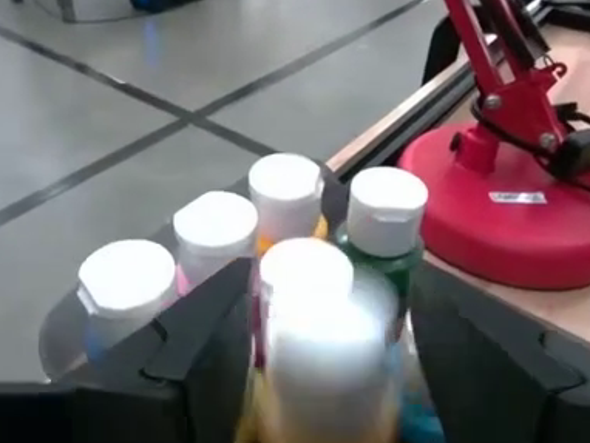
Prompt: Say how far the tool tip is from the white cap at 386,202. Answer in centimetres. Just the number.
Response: 6.8

